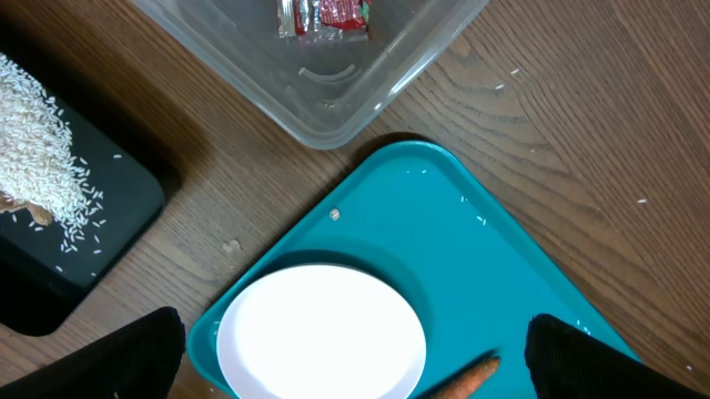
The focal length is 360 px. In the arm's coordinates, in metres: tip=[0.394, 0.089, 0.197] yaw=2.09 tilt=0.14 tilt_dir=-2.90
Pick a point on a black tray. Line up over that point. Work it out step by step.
Black tray: pixel (42, 292)
Where the gripper would land: (344, 163)
Error right in the picture ≈ -0.262 m
Error up in the picture ≈ -0.114 m
Picture right, in the arm's axes = (cos(yaw), sin(yaw)) = (cos(2.09), sin(2.09)) = (-0.496, 0.868)
Picture up, in the arm's axes = (-sin(yaw), cos(yaw)) = (-0.868, -0.496)
Move = error right × picture right + error up × picture up = -0.262 × (-0.496, 0.868) + (-0.114) × (-0.868, -0.496) = (0.229, -0.171) m
Target = tip + move = (0.394, 0.089) + (0.229, -0.171) = (0.623, -0.082) m
Length of the move = √(0.229² + (-0.171)²) = 0.286 m
Lined up before moving (within 0.02 m)? 0.286 ≥ 0.02, so no
